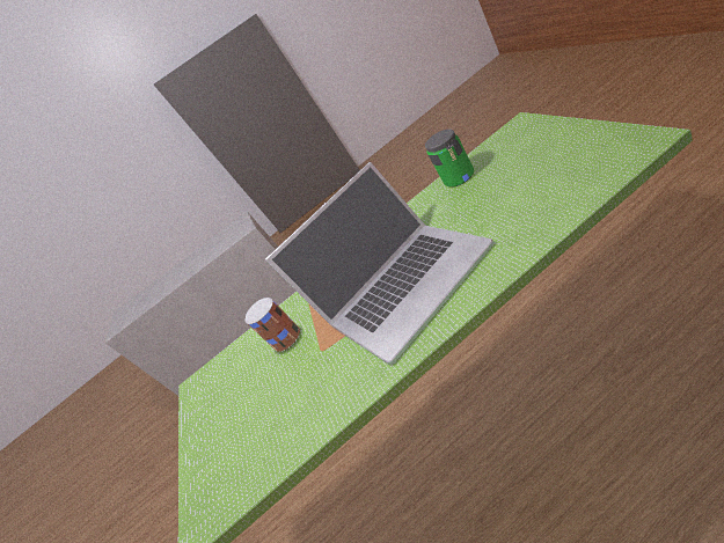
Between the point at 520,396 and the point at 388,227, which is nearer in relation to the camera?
the point at 388,227

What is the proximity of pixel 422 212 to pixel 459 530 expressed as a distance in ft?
3.003

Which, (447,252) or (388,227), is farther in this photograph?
(388,227)

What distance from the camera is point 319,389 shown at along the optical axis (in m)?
0.867

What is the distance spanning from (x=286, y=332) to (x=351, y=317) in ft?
0.524

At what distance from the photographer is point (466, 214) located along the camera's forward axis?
1.010 m

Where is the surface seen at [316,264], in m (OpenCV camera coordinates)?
(-0.097, -0.016, 0.963)

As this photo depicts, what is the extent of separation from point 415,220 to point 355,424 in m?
0.491

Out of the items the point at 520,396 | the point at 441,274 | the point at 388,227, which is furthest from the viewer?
the point at 520,396

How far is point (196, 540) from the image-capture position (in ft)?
2.541

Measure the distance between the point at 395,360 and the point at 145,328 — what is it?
5.231ft

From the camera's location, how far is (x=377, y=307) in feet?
3.038

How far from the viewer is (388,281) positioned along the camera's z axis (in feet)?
3.174

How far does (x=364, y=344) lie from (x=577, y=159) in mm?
611

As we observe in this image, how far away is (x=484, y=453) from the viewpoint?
1394 millimetres

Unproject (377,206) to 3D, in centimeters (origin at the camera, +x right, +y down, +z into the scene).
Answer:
(3.5, -15.1, 101.2)

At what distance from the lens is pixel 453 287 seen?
2.759ft

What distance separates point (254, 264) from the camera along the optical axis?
6.855 feet

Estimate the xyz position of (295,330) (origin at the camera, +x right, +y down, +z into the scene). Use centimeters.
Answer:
(-14.9, 13.4, 102.5)

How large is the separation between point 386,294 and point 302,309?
0.264 metres

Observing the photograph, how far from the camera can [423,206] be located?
1145mm

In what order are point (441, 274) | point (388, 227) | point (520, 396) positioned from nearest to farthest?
point (441, 274), point (388, 227), point (520, 396)
